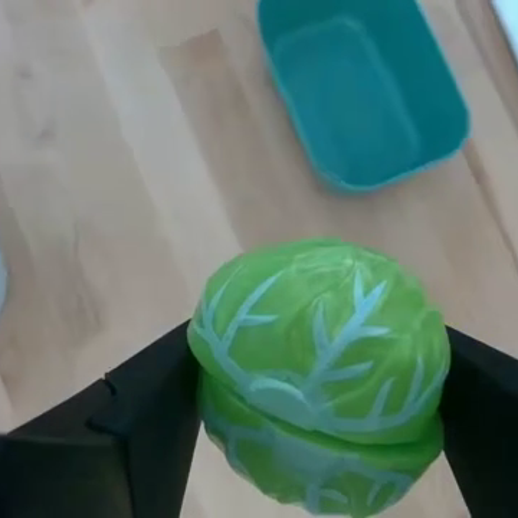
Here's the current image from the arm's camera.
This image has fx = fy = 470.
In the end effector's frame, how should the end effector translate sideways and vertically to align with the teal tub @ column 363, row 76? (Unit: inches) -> It's 2.2 in right and 2.7 in up in the gripper's frame.
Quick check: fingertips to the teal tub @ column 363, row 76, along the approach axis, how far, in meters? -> Around 0.289 m to go.
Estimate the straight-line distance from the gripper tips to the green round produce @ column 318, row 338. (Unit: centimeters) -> Around 3.3 cm, I'd say.
